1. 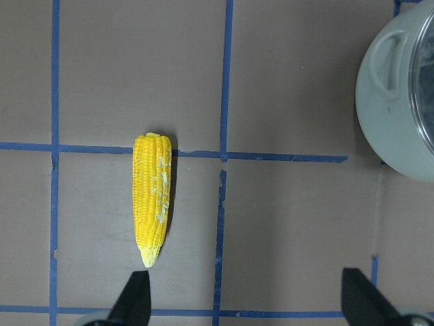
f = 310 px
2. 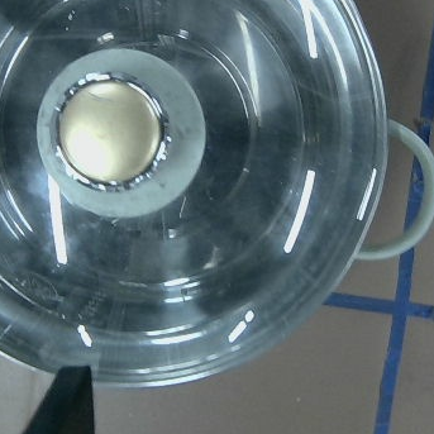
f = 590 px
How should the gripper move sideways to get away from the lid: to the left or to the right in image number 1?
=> Left.
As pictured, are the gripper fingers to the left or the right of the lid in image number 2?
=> Right.
